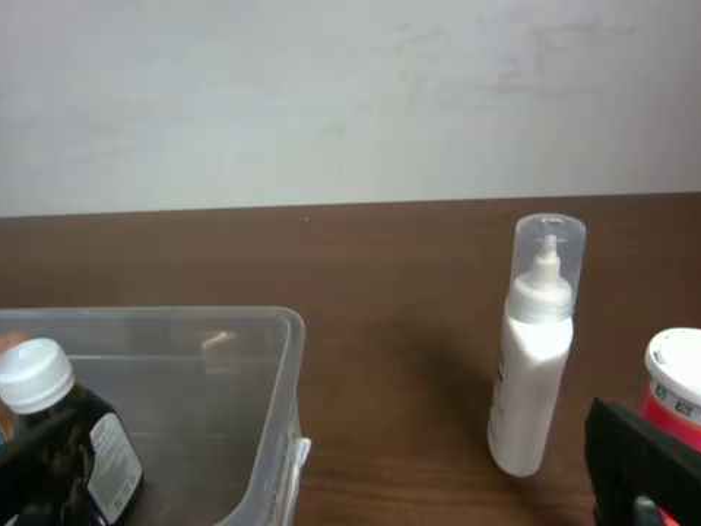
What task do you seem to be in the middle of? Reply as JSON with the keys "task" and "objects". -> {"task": "probably moving bottles and containers between the table and the clear bin", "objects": ["dark bottle with white cap", "white bottle with clear cap", "red container with white lid", "clear plastic bin"]}
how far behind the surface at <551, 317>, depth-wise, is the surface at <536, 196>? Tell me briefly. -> 39.1 centimeters more distance.
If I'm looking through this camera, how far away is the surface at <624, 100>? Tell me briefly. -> Estimated at 55.1 centimeters.
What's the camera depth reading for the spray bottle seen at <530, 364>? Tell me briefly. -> Roughly 22.9 centimeters.
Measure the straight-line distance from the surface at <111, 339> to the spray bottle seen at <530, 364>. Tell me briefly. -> About 25.4 centimeters apart.
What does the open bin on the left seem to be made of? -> It seems to be made of clear, see-through plastic.
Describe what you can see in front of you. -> A dark brown wooden surface stands against a pale, slightly marked wall. On the left is a clear open bin with a dark, white-capped bottle at its near side, and to the right stand a slim white bottle with a clear cap and a red container with a white lid. Black gripper parts show at the lower left and lower right edges.
